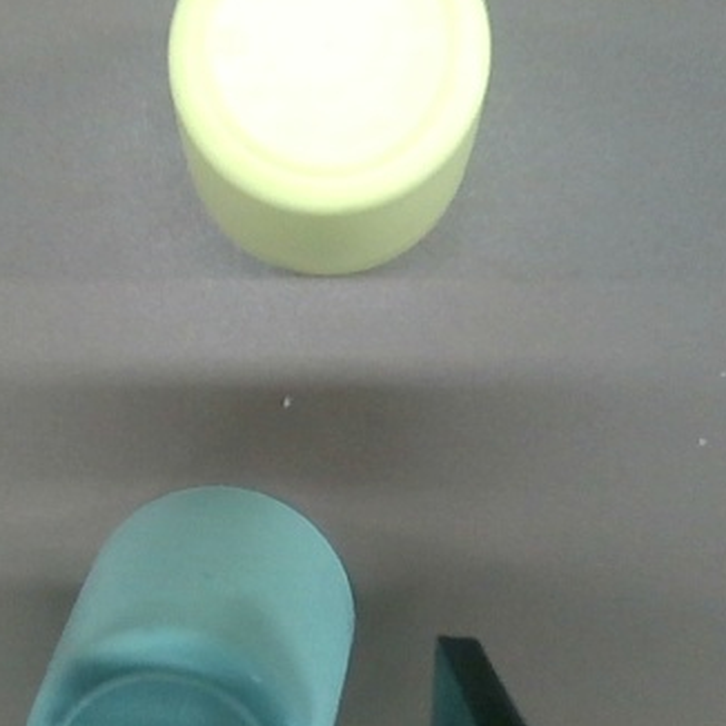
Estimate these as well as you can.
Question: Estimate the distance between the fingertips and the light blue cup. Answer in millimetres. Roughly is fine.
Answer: 11

